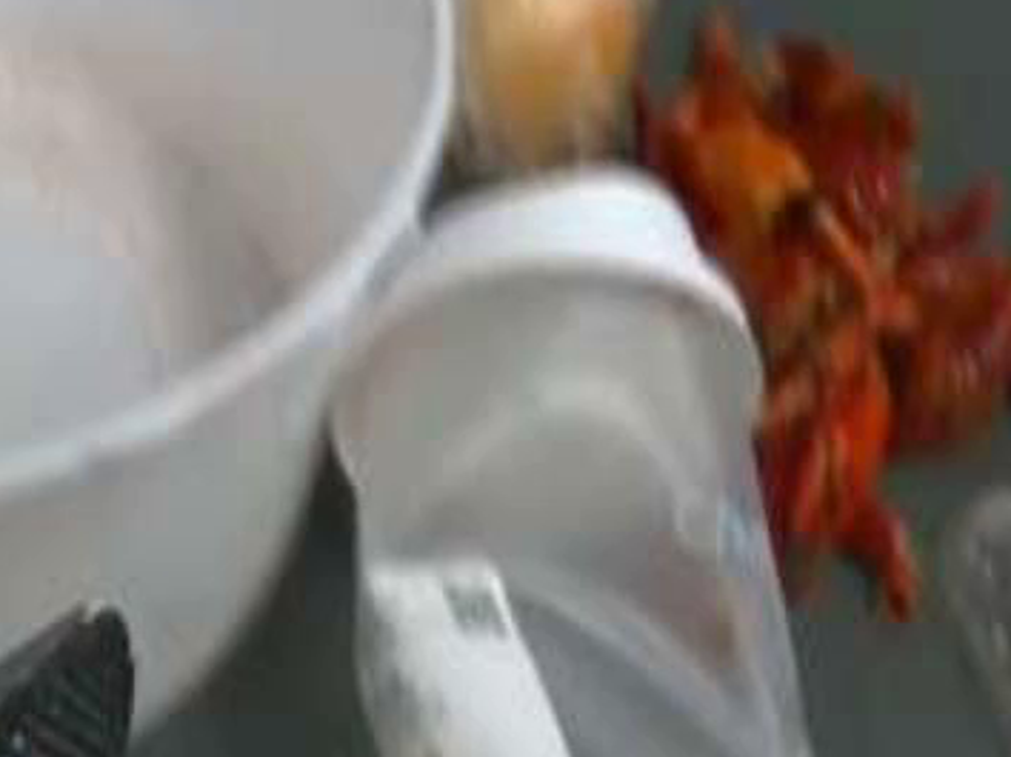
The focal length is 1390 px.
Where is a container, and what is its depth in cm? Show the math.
Pixel: (575, 624)
Edge pixels: (382, 742), (795, 685)
Span in the image = sqrt((795 - 382)^2 + (742 - 685)^2) = 417 px
Physical span ≈ 7.7 cm
Depth = focal length * physical span / span in the image = 1390 * 7.7 / 417 = 25.7 cm
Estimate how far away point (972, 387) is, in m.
0.364
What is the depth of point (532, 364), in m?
0.245
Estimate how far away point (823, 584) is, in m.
0.333
